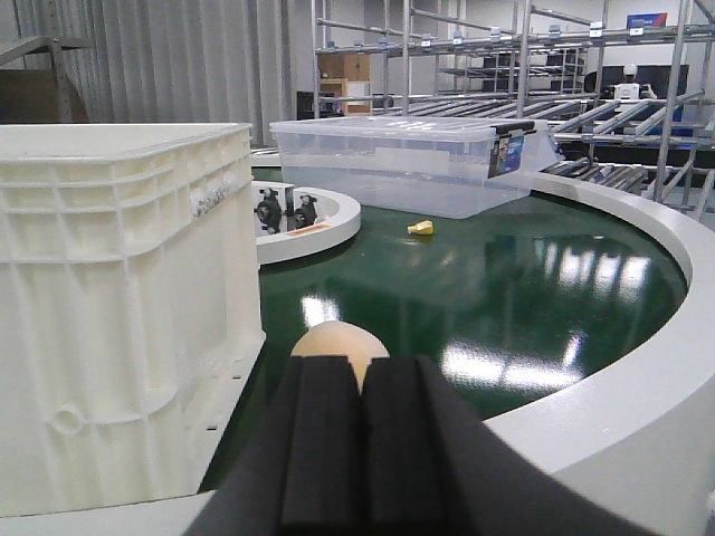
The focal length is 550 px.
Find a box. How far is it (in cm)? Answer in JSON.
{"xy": [438, 166], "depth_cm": 110.5}
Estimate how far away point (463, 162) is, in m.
1.067
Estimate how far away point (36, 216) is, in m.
0.269
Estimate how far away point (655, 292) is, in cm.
68.1
